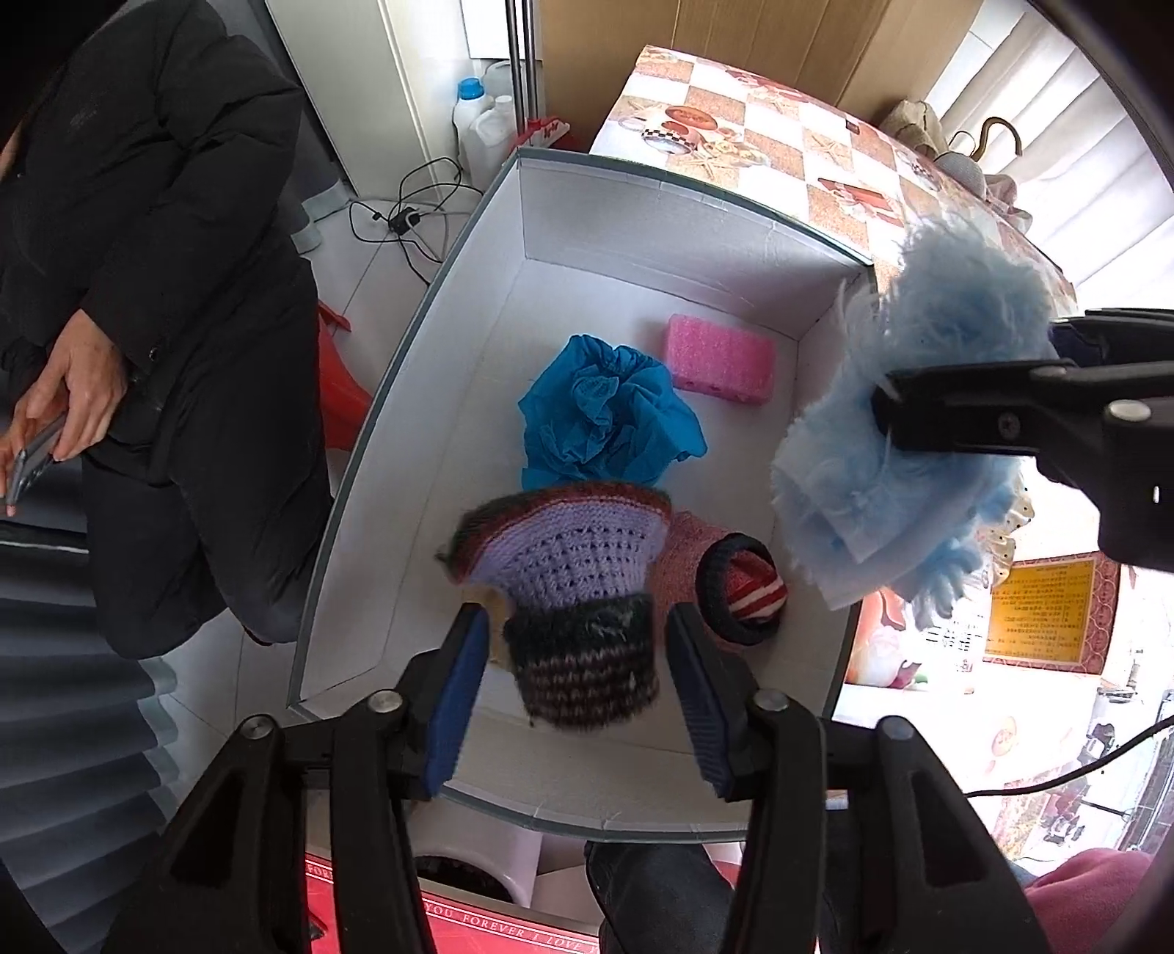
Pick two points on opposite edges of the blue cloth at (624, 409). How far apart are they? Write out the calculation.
True size: about 8.3 cm
Edge pixels: (523, 414), (688, 407)
Size in the image = sqrt((688 - 523)^2 + (414 - 407)^2) = 165 px
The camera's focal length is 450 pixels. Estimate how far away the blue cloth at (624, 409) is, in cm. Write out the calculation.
Depth = focal length * true size / size in the image = 450 * 8.3 / 165 = 22.6 cm
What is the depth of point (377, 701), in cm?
7.0
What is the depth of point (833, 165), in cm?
31.4
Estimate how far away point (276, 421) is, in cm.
34.1
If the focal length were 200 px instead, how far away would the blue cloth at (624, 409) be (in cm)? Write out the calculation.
Depth = focal length * true size / size in the image = 200 * 8.3 / 165 = 10.1 cm
